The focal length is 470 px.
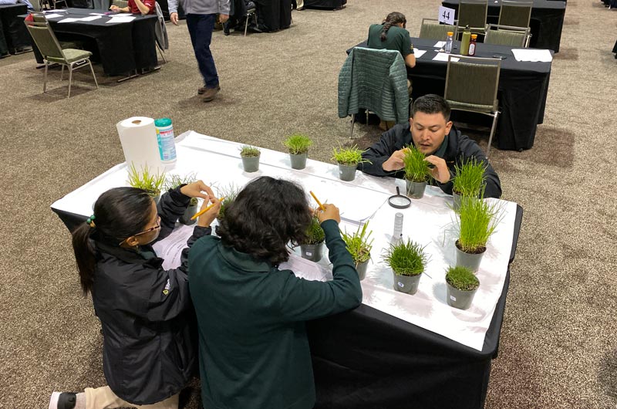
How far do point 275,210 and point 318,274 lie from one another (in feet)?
1.06

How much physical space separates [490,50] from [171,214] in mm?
3522

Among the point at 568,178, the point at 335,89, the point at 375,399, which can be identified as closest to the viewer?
the point at 375,399

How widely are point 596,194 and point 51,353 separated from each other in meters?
3.35

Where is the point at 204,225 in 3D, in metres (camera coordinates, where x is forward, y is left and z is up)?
(1.57, 0.35, -0.07)

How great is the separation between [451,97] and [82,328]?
298 cm

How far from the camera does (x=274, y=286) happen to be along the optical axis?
1191 millimetres

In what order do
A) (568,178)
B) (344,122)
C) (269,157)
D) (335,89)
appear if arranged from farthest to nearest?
(335,89) > (344,122) > (568,178) > (269,157)

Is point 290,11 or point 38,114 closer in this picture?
point 38,114

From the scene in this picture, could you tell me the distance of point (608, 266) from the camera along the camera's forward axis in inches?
98.8

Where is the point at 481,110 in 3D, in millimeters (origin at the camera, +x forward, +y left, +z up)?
(3617, -1339, 725)

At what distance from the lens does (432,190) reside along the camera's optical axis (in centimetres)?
190

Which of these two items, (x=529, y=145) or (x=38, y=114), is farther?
(x=38, y=114)

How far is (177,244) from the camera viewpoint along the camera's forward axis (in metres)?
1.66

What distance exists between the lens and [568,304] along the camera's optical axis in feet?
7.43

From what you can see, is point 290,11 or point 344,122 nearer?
point 344,122

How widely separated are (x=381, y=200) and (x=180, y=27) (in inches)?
302

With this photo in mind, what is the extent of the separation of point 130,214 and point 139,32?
15.8 ft

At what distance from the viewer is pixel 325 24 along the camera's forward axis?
851 cm

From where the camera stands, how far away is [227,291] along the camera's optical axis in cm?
121

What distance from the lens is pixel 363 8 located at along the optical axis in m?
9.86

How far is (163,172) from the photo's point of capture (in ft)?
6.91

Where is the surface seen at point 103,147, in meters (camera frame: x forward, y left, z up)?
(4.01, 1.75, 0.49)
